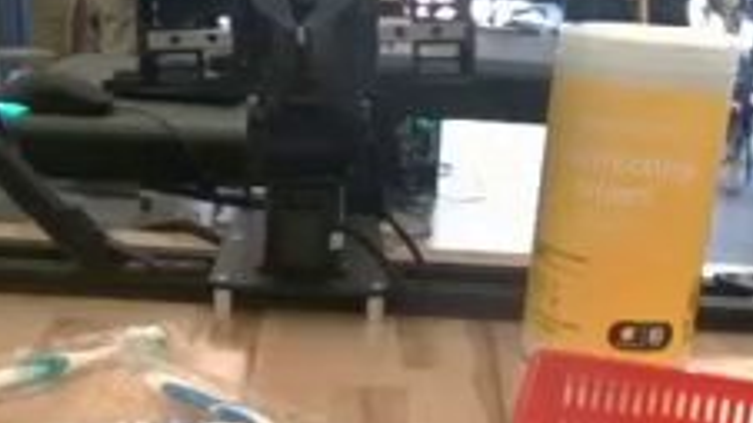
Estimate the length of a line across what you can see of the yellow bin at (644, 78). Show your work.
Actual size ≈ 10.1 cm
Edge pixels: (543, 178), (715, 200)
Size in pixels = sqrt((715 - 543)^2 + (200 - 178)^2) = 173 px
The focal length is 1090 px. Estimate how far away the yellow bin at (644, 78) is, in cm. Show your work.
Depth = focal length * actual size / size in pixels = 1090 * 10.1 / 173 = 63.6 cm
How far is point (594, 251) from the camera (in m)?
0.647
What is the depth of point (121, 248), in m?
0.791
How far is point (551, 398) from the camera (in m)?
0.552
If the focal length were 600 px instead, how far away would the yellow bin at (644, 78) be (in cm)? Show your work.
Depth = focal length * actual size / size in pixels = 600 * 10.1 / 173 = 35.0 cm
